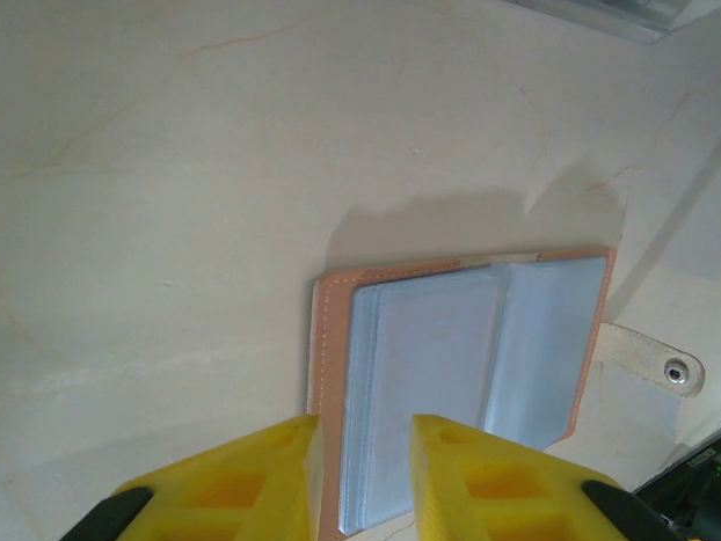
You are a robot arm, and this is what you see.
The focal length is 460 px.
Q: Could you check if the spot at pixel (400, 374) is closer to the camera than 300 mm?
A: Yes
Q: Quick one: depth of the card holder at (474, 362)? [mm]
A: 175 mm
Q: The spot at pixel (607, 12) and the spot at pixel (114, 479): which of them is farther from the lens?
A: The spot at pixel (607, 12)
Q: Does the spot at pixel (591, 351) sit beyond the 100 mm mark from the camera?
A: Yes
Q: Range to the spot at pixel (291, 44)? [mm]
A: 116 mm
